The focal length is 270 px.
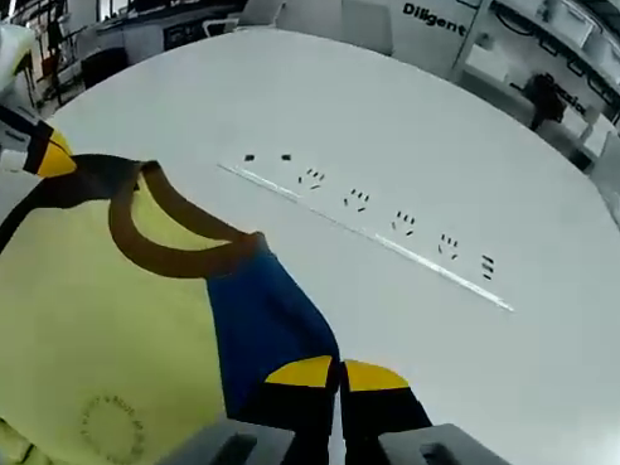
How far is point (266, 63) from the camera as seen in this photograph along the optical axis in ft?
1.367

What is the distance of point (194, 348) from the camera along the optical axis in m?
0.125

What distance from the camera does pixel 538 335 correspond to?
0.500ft

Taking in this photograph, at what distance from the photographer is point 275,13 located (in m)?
1.263

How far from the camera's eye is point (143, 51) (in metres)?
1.328

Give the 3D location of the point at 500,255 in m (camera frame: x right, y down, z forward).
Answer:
(0.178, 0.021, 0.202)

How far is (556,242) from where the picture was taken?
231 mm

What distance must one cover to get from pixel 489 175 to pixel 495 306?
200mm

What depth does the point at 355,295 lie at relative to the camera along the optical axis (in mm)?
165

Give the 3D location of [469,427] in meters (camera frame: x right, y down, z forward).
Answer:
(0.098, 0.125, 0.111)

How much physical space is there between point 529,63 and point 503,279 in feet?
7.294

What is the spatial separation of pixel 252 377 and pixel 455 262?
0.171 metres

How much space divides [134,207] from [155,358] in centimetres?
11.9

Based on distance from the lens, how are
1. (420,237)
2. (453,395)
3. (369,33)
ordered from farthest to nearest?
(369,33) → (420,237) → (453,395)

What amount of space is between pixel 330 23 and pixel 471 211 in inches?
89.70

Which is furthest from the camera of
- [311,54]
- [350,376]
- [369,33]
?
[369,33]

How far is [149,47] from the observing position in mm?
1295

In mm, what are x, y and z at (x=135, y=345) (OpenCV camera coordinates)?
(-102, 64, 118)

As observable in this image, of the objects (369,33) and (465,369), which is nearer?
(465,369)

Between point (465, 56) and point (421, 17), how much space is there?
735mm

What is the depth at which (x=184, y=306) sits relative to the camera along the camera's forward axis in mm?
138

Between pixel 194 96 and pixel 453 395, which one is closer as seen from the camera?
pixel 453 395

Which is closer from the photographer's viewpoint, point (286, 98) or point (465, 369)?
point (465, 369)
